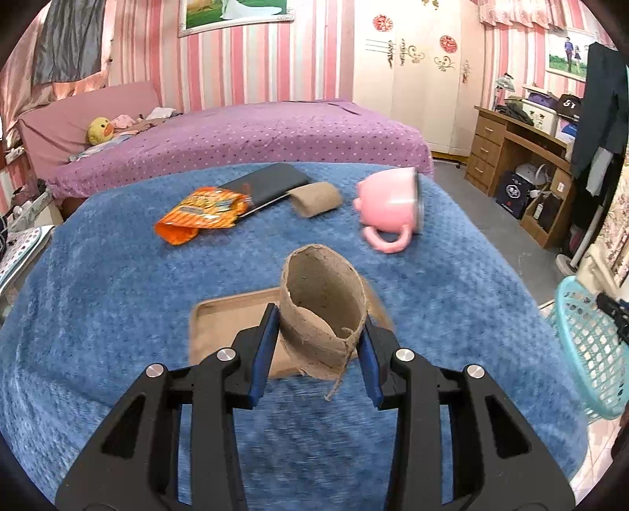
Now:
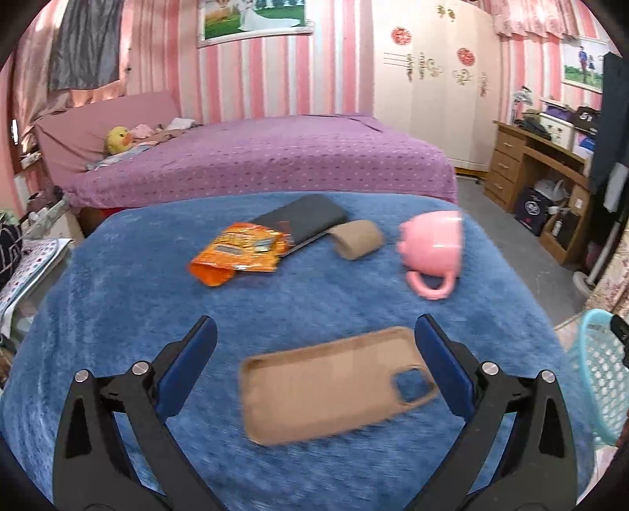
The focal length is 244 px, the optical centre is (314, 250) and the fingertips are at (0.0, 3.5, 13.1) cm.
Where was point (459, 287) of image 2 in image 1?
[418, 242]
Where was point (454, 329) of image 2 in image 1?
[412, 280]
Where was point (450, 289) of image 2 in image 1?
[406, 241]
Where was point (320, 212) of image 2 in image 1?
[283, 177]
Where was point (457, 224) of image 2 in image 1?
[412, 179]
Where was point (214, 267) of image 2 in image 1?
[177, 227]
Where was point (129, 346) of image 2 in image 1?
[99, 304]
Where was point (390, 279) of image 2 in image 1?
[347, 234]
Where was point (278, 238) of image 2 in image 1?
[238, 199]
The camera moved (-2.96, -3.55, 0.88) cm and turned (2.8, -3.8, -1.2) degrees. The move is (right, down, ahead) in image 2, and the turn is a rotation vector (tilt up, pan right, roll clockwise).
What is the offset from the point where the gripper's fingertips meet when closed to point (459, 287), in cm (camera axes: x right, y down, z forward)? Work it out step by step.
In image 1: (418, 242)
Lens distortion: too large to triangulate
Depth by eye ≈ 23.6 cm
Right of the camera ≈ 16.2 cm
Down from the camera ≈ 4.2 cm
From the fingertips = (right, down, depth) - fingertips = (16.2, 4.2, 23.6) - (0.0, 3.5, 13.1) = (16.2, 0.7, 10.5) cm
Would the fingertips close on that exact spot? no
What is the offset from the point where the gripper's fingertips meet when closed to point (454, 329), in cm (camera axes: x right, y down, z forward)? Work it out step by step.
In image 1: (412, 280)
Lens distortion: too large to triangulate
Depth by eye ≈ 19.7 cm
Right of the camera ≈ 13.5 cm
Down from the camera ≈ 7.6 cm
From the fingertips = (right, down, depth) - fingertips = (13.5, 7.6, 19.7) - (0.0, 3.5, 13.1) = (13.5, 4.1, 6.6) cm
Would the fingertips close on that exact spot? no
